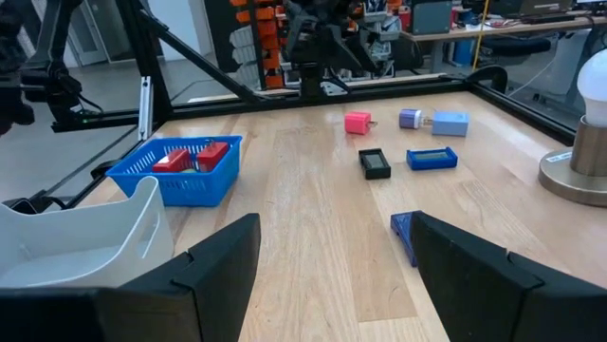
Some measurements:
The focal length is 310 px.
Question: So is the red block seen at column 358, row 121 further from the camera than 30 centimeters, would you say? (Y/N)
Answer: Y

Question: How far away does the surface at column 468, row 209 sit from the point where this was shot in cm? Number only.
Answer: 34.1

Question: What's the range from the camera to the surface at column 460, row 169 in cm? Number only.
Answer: 41.5

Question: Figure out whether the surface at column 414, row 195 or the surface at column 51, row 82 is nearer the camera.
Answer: surface at column 414, row 195

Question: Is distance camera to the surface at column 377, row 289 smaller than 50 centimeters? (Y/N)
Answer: Y

